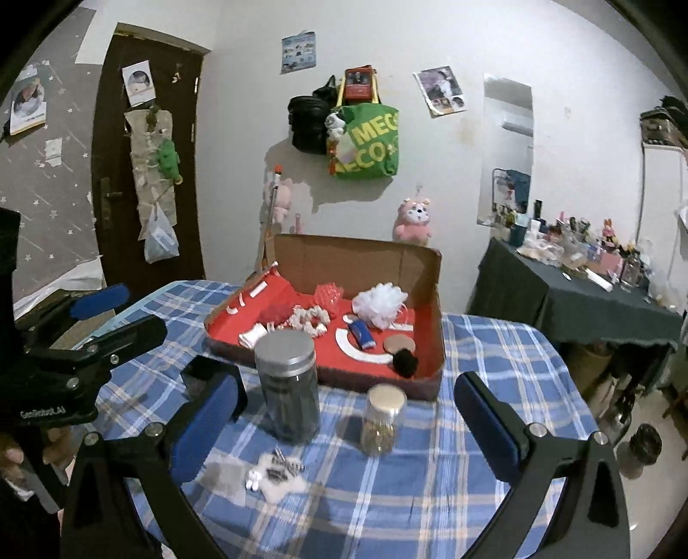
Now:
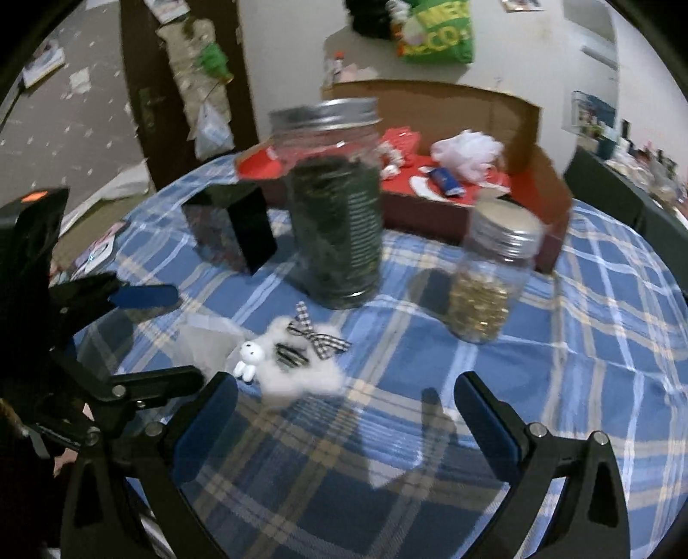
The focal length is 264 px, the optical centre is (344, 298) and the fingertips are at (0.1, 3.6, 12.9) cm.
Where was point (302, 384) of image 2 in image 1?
[286, 489]
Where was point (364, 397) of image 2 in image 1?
[319, 492]
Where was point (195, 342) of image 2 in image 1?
[219, 472]
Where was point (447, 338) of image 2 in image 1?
[361, 457]
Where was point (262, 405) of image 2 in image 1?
[266, 502]
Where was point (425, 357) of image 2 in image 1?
[349, 469]
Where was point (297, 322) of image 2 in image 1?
[276, 457]
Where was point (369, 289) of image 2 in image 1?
[313, 433]
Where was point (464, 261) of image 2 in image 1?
[367, 413]
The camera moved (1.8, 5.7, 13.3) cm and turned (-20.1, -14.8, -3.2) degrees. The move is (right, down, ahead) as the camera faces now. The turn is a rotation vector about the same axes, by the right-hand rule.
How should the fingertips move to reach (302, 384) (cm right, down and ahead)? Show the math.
In image 1: (286, 489)
Lens distortion: too large to triangulate
Depth by eye ≈ 13.1 cm
Right of the camera ≈ -2.2 cm
Down from the camera ≈ 4.5 cm
From the fingertips = (right, down, depth) - fingertips = (-2.2, 4.5, 13.1) - (0.1, 3.6, 12.9) = (-2.3, 0.9, 0.2) cm
Between the fingers? maybe
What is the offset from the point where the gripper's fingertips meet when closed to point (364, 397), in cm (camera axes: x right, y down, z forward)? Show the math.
In image 1: (319, 492)
Lens distortion: too large to triangulate
Depth by eye ≈ 13.4 cm
Right of the camera ≈ 1.1 cm
Down from the camera ≈ 5.3 cm
From the fingertips = (right, down, depth) - fingertips = (1.1, 5.3, 13.4) - (0.1, 3.6, 12.9) = (1.0, 1.7, 0.5) cm
Between the fingers? maybe
